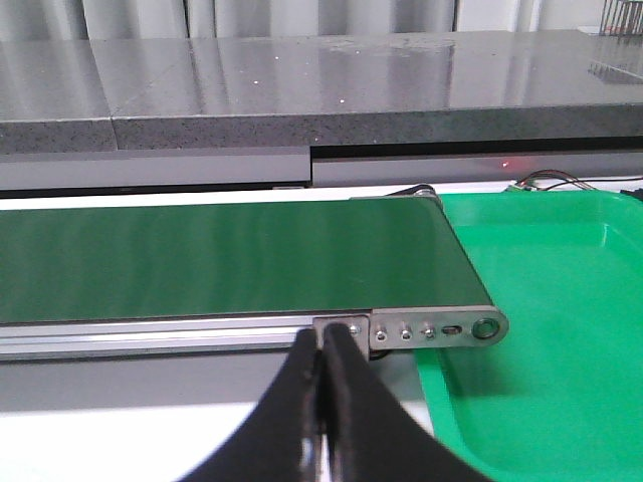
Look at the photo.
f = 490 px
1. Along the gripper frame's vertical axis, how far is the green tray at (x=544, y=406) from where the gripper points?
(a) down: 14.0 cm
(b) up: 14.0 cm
(a) down: 14.0 cm
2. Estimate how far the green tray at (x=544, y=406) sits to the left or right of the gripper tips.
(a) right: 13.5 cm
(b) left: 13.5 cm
(a) right: 13.5 cm
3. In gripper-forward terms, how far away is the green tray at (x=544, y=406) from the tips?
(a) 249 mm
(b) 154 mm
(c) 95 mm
(b) 154 mm
